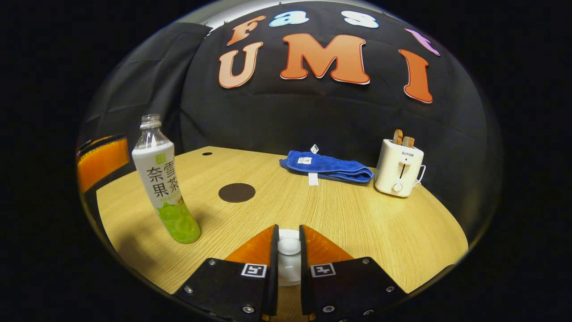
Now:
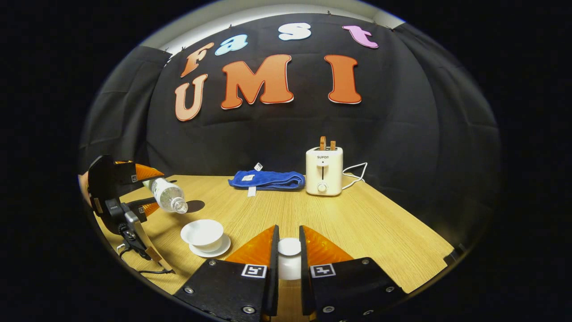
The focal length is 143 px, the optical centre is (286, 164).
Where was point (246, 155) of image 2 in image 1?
[299, 133]
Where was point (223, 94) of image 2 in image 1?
[283, 62]
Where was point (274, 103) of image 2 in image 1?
[347, 82]
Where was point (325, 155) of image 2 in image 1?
[409, 153]
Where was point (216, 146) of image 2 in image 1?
[268, 119]
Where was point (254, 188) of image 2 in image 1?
[315, 175]
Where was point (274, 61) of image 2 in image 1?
[346, 40]
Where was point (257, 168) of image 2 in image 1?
[313, 150]
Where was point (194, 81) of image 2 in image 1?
[245, 48]
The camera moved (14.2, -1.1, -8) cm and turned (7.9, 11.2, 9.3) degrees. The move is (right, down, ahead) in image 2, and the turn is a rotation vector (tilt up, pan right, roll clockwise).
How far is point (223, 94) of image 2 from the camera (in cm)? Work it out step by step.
Match in image 1: (283, 62)
Lens distortion: too large to triangulate
Estimated depth ~ 62.2 cm
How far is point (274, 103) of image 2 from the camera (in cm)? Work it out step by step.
Match in image 1: (347, 82)
Lens distortion: too large to triangulate
Estimated depth ~ 60.2 cm
